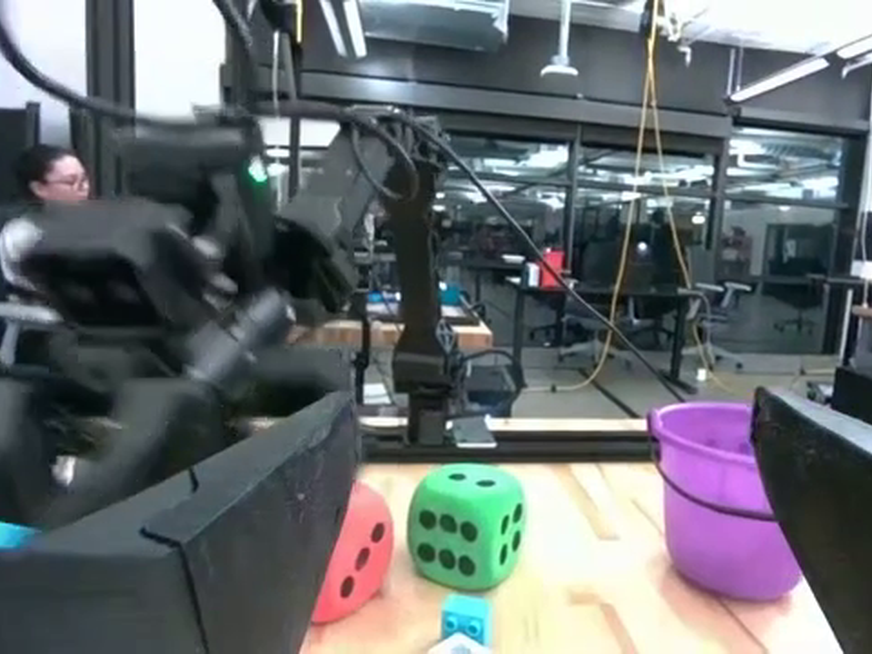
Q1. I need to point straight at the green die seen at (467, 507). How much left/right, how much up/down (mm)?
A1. 45 mm to the left and 245 mm down.

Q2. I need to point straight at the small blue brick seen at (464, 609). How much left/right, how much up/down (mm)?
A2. 42 mm to the left and 267 mm down.

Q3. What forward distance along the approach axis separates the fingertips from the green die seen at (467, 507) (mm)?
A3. 288 mm ahead.

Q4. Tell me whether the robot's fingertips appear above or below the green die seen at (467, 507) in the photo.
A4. In the photo, the robot's fingertips are above the green die seen at (467, 507).

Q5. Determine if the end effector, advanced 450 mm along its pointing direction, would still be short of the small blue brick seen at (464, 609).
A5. No

